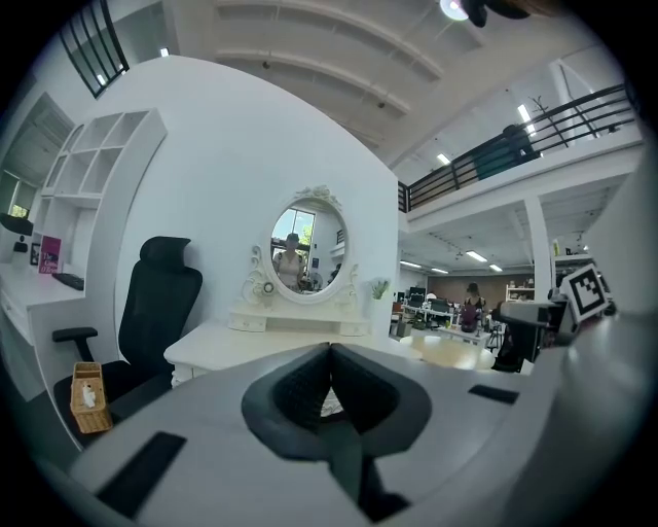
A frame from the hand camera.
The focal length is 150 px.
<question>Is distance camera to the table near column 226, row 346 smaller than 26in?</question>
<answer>yes</answer>
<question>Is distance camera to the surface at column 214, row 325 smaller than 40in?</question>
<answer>yes</answer>
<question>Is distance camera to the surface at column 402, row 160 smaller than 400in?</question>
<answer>yes</answer>
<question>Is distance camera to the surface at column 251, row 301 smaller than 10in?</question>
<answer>no</answer>
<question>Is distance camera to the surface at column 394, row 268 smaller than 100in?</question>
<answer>yes</answer>
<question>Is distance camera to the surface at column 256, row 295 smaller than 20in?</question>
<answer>no</answer>
